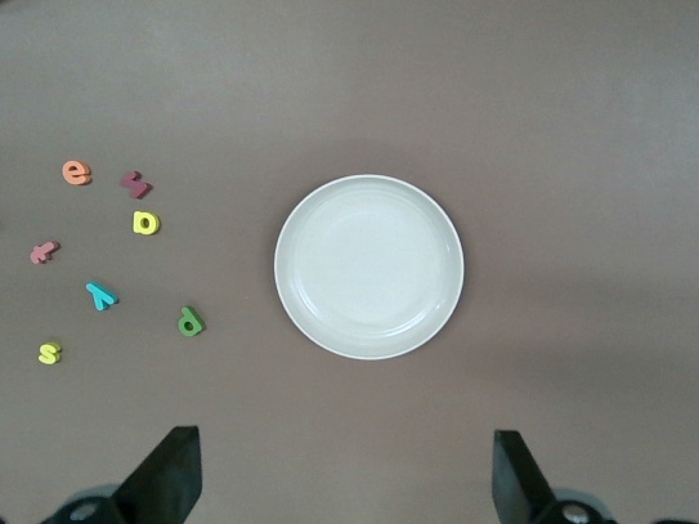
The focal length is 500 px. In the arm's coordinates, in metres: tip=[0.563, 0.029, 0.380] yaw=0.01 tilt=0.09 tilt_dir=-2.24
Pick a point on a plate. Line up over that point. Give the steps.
Plate: at (368, 250)
Going straight down, the gripper lands at: (390, 250)
Error right in the image ≈ -0.023 m
Error up in the image ≈ -0.001 m
Image right, in the arm's axes = (cos(yaw), sin(yaw)) = (cos(0.01), sin(0.01)) = (1.000, 0.010)
Image up, in the arm's axes = (-sin(yaw), cos(yaw)) = (-0.010, 1.000)
Move = error right × image right + error up × image up = -0.023 × (1.000, 0.010) + (-0.001) × (-0.010, 1.000) = (-0.023, -0.001) m
Goal = tip + move = (0.563, 0.029) + (-0.023, -0.001) = (0.540, 0.028) m
Distance to move = √((-0.023)² + (-0.001)²) = 0.023 m
Lined up before the move (within 0.02 m)? 0.023 ≥ 0.02, so no
